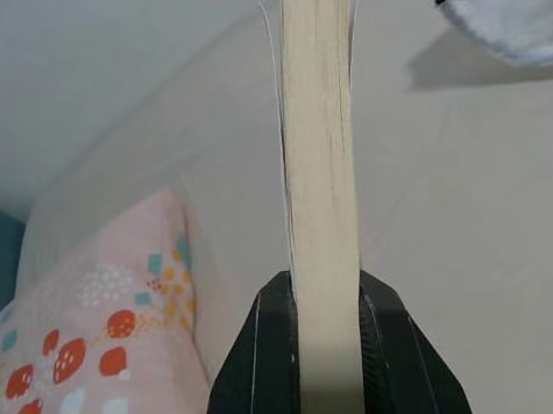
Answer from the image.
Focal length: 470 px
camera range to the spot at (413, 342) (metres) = 0.075
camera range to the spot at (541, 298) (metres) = 0.341
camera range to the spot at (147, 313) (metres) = 0.475
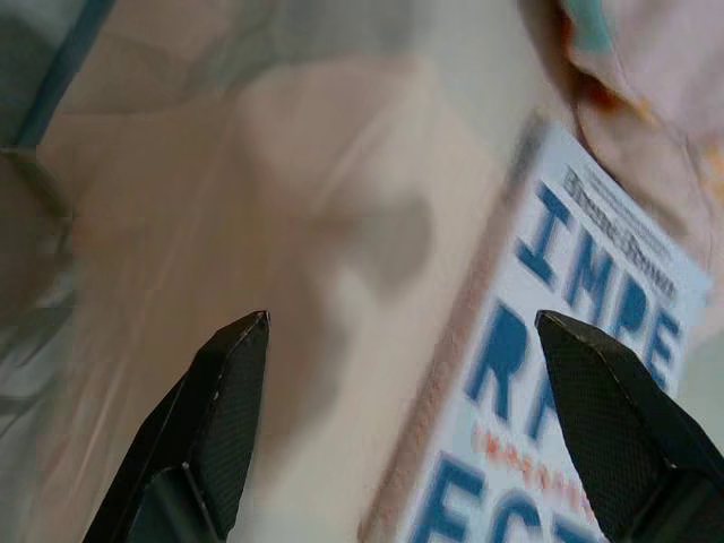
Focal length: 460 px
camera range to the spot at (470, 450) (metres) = 0.180
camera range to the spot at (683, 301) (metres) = 0.278
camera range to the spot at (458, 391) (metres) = 0.180
